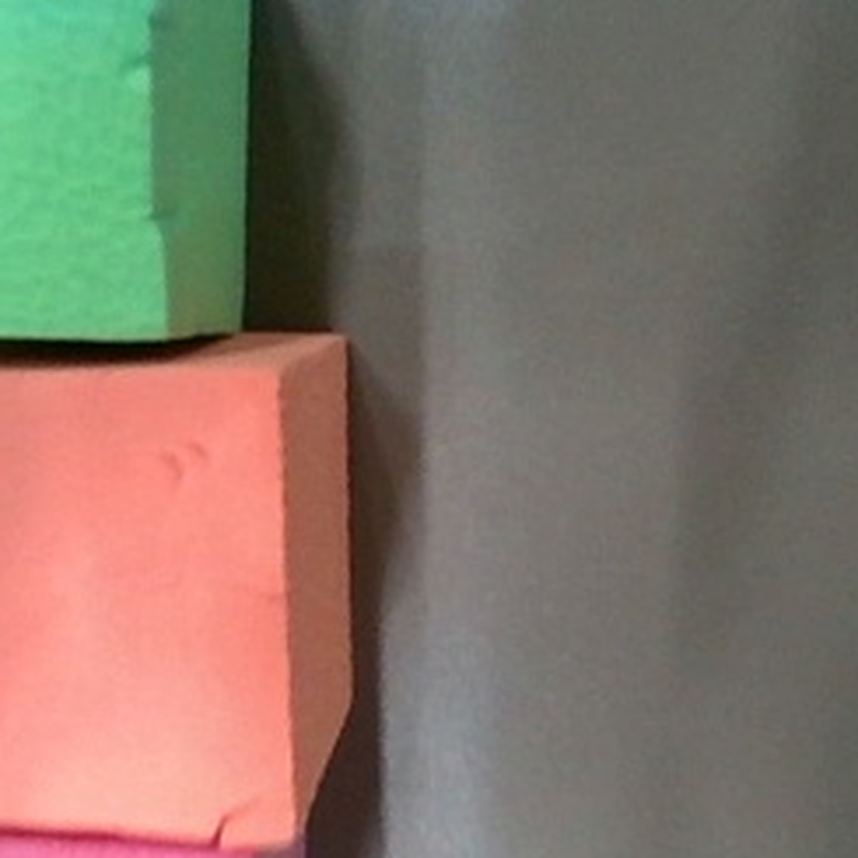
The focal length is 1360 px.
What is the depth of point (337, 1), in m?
0.19
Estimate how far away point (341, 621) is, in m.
0.21
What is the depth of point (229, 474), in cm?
15.7
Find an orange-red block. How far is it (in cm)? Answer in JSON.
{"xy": [75, 551], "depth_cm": 16.2}
